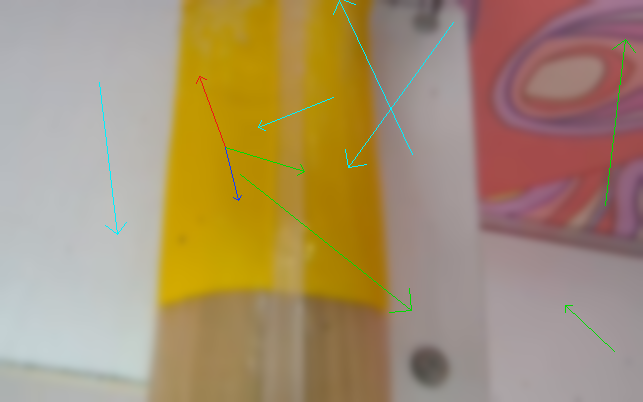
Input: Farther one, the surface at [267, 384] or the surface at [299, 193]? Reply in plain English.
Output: Between the surface at [267, 384] and the surface at [299, 193], the object deeper in the scene is the surface at [299, 193].
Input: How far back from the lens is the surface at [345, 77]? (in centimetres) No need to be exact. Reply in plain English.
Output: The surface at [345, 77] has a depth from the camera of 21 cm.
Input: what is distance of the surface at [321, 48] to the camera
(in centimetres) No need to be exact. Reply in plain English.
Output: The estimated depth of the surface at [321, 48] from the camera is 22 cm.
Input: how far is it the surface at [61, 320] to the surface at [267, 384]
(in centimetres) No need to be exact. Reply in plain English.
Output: Taking depth into account, the surface at [61, 320] and the surface at [267, 384] are 9 cm apart.
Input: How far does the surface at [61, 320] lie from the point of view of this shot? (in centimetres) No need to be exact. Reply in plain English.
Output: The surface at [61, 320] sits 18 cm from the camera.
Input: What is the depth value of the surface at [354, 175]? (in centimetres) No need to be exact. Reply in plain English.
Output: The depth of the surface at [354, 175] is 19 cm.
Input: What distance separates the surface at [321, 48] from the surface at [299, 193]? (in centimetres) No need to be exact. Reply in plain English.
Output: Measured in 3D, the distance from the surface at [321, 48] to the surface at [299, 193] is 7 cm.
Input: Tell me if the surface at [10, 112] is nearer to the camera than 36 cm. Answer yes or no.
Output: yes
